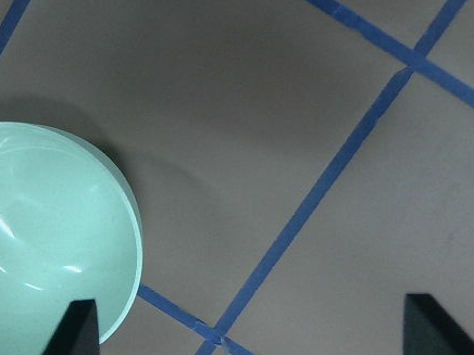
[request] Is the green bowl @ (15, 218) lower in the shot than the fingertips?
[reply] No
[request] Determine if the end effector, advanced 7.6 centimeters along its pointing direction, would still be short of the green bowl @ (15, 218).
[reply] Yes
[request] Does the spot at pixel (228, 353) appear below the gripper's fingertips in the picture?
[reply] Yes
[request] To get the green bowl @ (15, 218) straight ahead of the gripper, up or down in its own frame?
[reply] Down
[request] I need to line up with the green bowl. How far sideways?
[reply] 14.0 centimeters left
